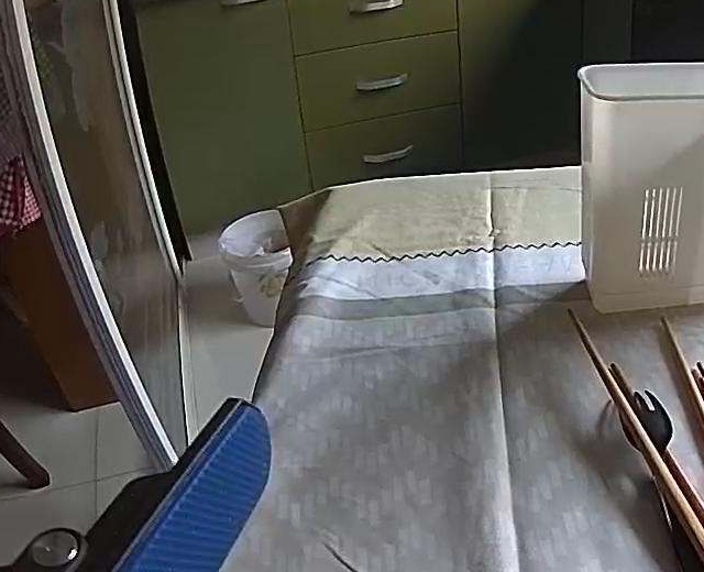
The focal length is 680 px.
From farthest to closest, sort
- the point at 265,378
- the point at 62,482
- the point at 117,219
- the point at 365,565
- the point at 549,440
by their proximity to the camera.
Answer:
1. the point at 62,482
2. the point at 117,219
3. the point at 265,378
4. the point at 549,440
5. the point at 365,565

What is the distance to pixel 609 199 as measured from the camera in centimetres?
38.3

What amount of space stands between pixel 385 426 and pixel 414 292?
5.17 inches

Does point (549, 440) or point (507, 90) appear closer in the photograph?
point (549, 440)

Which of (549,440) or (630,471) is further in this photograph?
(549,440)

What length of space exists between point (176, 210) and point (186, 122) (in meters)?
0.268

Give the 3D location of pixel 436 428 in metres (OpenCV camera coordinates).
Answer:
(0.046, 0.081, 0.381)

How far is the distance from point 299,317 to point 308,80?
4.647 ft

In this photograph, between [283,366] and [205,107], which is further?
[205,107]

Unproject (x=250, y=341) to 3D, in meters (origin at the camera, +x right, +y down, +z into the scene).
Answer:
(-0.254, 0.137, 1.660)

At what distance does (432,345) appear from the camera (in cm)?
44.1

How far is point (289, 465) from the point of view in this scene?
375 millimetres

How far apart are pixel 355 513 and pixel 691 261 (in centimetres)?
26.4

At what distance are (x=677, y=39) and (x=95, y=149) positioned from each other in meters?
1.306

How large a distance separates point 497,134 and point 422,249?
5.138 ft

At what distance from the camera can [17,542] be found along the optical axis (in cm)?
121.6

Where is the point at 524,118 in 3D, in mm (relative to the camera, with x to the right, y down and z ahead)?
(517, -513, 1977)

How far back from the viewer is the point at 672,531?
0.287 metres

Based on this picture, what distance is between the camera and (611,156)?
366mm

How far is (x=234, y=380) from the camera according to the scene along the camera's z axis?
1549mm

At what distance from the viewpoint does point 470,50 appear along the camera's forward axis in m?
1.815

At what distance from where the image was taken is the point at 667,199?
376 millimetres

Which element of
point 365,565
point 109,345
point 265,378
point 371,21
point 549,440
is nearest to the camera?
point 365,565
